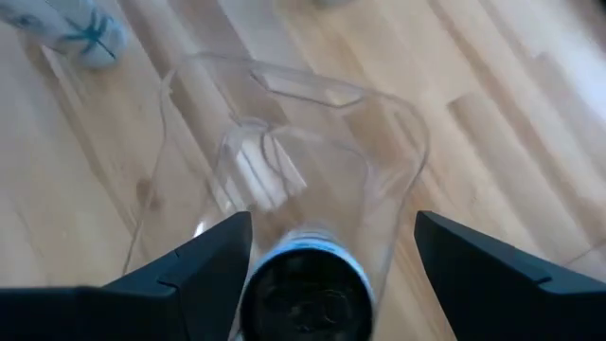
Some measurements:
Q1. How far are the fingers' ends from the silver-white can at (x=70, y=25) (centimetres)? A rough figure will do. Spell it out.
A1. twenty-seven centimetres

